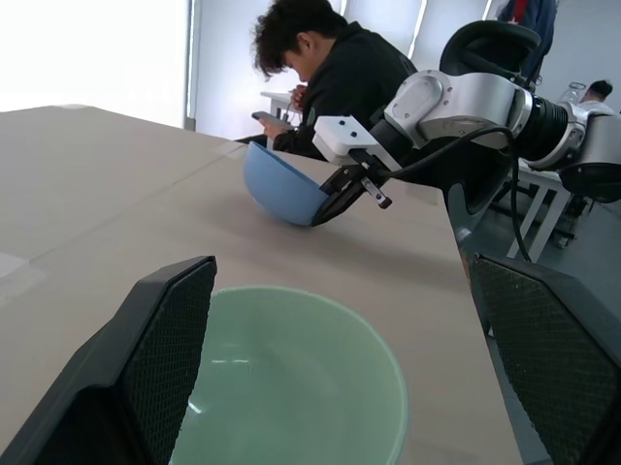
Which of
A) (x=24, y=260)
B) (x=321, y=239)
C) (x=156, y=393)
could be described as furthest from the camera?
(x=321, y=239)

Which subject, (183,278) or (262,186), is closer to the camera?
(183,278)

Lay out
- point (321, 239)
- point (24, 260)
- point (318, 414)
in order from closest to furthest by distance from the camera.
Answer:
point (318, 414)
point (24, 260)
point (321, 239)

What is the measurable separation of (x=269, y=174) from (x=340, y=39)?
0.735 metres

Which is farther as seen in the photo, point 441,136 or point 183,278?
point 441,136

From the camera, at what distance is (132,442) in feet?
0.198

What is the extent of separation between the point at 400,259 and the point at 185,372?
38.7 cm

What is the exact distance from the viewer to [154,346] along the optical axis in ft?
0.213

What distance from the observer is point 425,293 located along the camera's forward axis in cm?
38.6

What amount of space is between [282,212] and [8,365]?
0.914 ft

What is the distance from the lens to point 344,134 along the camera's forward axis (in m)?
0.374

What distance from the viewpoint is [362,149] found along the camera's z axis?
37.3cm

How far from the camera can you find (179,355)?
0.248 ft

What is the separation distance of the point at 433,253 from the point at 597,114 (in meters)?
0.217

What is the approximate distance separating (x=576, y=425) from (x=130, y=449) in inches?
2.96

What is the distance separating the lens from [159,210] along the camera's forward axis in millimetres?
444

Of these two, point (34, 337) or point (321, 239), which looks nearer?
point (34, 337)

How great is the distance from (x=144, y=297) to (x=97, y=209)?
1.357ft

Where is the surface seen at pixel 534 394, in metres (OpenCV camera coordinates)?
(0.045, 0.033, 0.076)

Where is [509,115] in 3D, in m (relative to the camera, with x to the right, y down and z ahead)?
(0.190, -0.113, 0.358)

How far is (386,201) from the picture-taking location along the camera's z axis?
0.393m

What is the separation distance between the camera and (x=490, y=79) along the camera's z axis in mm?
343

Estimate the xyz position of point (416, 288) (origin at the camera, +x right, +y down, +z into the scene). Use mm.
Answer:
(110, 56, 393)
